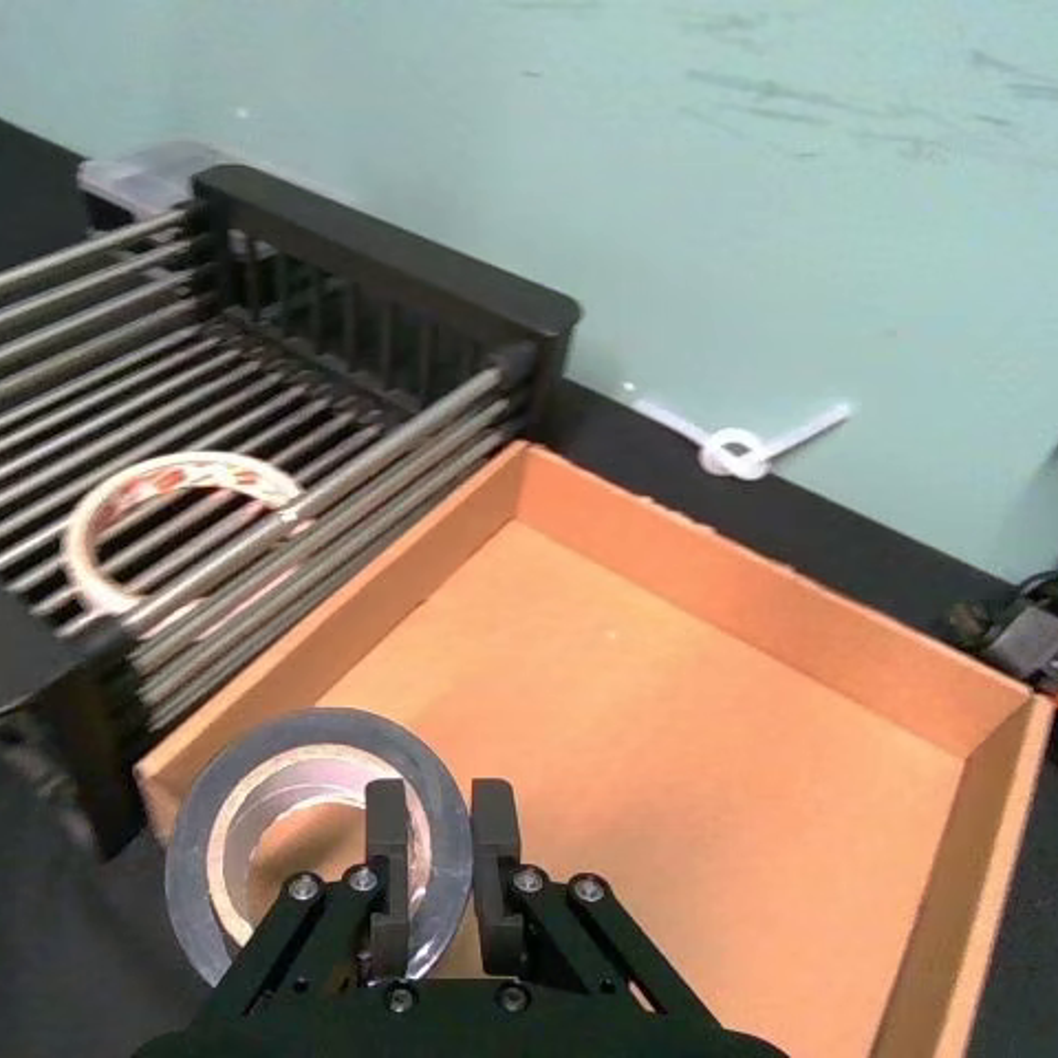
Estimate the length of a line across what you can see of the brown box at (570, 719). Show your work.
Real size ≈ 20.7 cm
Edges: (299, 625), (1010, 871)
Size in pixels = √((1010 − 299)² + (871 − 625)²) = 752 px
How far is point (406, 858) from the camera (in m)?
0.160
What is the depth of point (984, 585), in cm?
35.7
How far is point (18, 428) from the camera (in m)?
0.400
